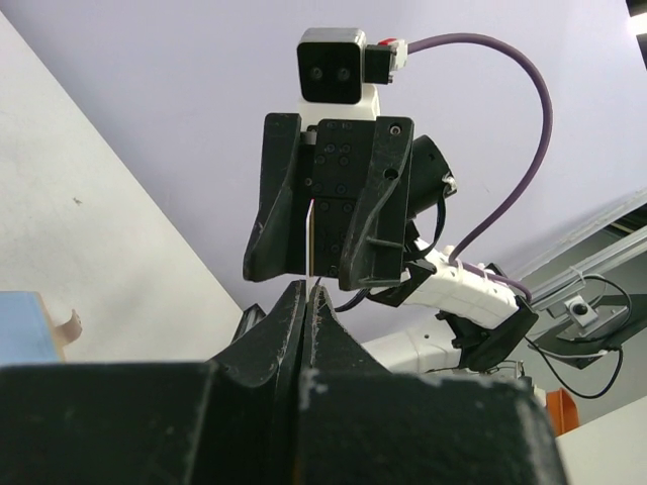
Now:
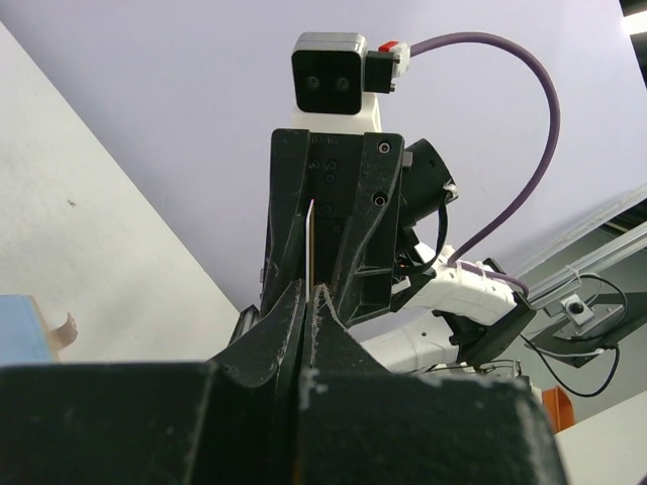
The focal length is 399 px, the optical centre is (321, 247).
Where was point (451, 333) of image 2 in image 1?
[454, 337]
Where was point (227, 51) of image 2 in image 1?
[232, 50]
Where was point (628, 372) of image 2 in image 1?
[633, 374]
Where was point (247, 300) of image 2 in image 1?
[250, 299]
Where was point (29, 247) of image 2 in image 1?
[35, 243]
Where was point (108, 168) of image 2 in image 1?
[113, 166]
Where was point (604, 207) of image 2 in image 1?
[608, 208]
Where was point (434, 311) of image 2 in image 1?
[437, 314]
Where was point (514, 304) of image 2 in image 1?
[516, 308]
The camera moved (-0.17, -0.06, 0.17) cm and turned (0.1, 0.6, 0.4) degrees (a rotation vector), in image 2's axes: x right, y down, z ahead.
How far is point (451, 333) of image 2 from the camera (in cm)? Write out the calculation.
Match in image 1: (454, 337)
Lens distortion: small
With the camera's turn undone = (454, 337) rotated by (-0.1, -0.6, -0.4) degrees = (450, 337)
Shift in y = 337 - 333 = 4 px, too small to triangulate
Estimated depth: about 53.8 cm
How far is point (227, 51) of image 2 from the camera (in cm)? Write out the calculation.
Match in image 1: (232, 50)
Lens distortion: small
With the camera's turn undone = (232, 50) rotated by (-0.1, -0.6, -0.4) degrees = (226, 51)
Shift in x = 226 - 227 = -1 px, too small to triangulate
Estimated depth: about 67.3 cm
